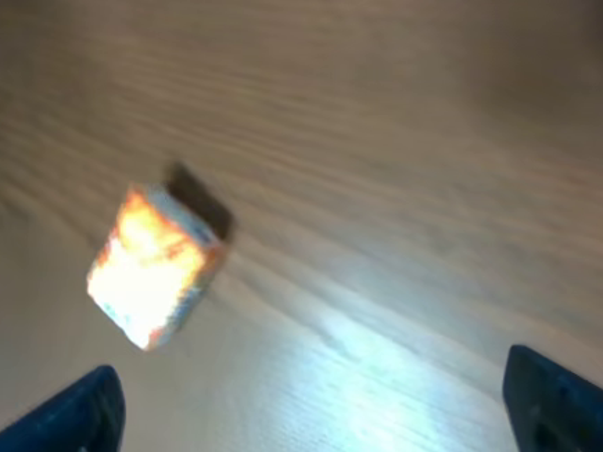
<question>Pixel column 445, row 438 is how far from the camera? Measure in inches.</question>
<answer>8.2in</answer>
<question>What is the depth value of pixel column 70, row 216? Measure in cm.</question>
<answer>30.4cm</answer>
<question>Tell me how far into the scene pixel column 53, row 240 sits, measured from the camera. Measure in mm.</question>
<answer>314mm</answer>
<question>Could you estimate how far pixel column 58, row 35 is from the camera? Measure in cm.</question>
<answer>28.7cm</answer>
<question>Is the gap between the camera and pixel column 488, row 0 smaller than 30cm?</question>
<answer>yep</answer>
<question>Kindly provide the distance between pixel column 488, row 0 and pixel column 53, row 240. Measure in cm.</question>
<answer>30.1cm</answer>
